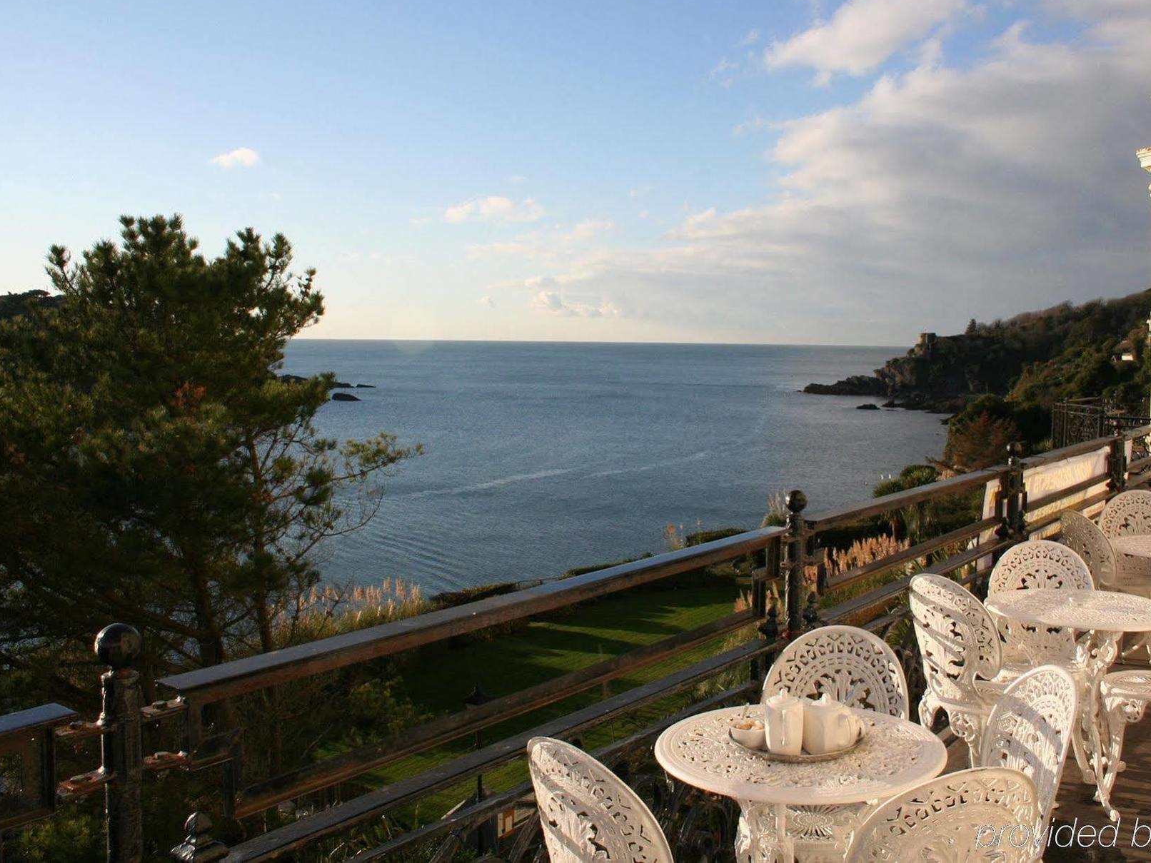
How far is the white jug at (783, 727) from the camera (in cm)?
273.8
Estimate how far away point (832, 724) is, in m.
2.764
